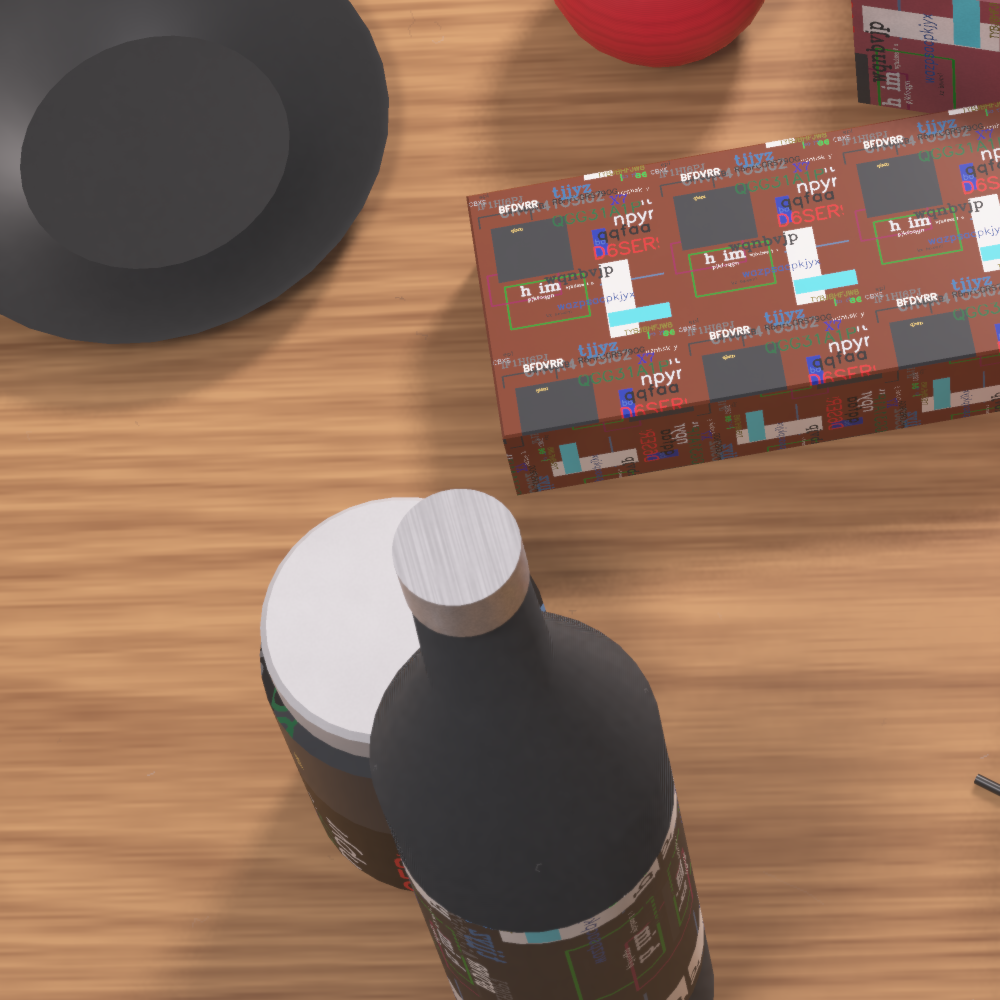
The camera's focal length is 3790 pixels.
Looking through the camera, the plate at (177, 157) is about 1287 millimetres away.
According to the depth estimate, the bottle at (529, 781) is 935 millimetres from the camera.
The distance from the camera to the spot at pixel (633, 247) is 1206 millimetres.
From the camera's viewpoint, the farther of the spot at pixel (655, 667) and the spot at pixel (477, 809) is the spot at pixel (655, 667).
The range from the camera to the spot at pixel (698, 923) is 1077 millimetres.
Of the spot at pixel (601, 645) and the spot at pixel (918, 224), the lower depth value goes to the spot at pixel (601, 645).
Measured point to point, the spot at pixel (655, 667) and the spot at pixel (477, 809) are 249 millimetres apart.
